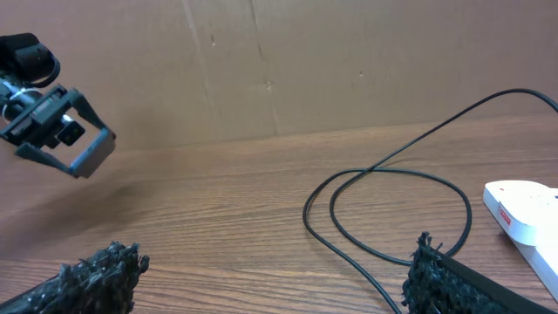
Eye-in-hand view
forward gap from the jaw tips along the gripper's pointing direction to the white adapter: 157 millimetres
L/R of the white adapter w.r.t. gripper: right
